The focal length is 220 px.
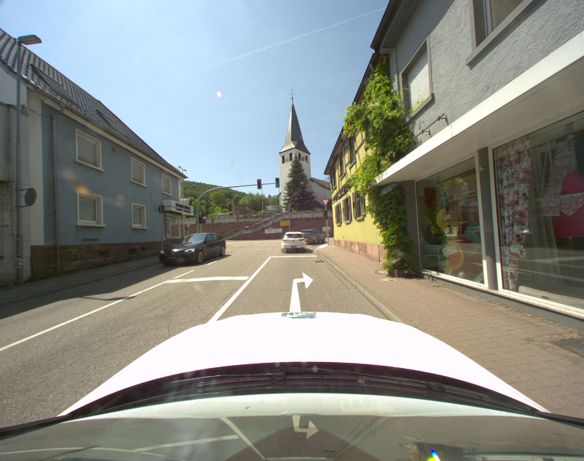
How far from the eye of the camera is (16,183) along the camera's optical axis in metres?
7.19

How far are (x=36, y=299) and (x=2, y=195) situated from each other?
4.13 m

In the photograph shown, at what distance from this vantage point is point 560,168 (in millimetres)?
3736

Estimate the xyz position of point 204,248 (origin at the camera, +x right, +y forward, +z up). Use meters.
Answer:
(-4.94, 11.78, -1.01)

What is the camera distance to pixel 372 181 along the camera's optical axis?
6204mm

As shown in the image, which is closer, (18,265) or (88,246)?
(18,265)

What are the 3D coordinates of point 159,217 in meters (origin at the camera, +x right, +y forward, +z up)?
(-9.71, 15.51, 0.81)

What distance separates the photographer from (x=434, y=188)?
600cm

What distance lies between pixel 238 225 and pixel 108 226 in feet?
118

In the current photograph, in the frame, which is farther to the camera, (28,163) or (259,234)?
(259,234)

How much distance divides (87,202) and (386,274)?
1309 cm

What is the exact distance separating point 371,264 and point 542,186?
5302 mm

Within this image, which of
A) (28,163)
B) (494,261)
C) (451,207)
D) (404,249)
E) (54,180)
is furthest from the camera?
(54,180)

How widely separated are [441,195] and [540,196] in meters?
3.01

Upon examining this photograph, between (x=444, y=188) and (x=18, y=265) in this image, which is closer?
(x=444, y=188)

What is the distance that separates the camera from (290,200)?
50.3 metres

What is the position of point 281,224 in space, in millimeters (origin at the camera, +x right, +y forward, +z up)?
(-2870, 43263, 832)

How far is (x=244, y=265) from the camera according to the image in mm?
9665

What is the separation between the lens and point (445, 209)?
19.7 feet

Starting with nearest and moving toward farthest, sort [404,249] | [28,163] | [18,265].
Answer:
[404,249] → [18,265] → [28,163]

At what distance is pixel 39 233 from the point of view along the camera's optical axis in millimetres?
7845

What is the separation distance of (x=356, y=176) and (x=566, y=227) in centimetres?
430

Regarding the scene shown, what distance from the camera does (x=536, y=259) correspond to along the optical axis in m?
3.80
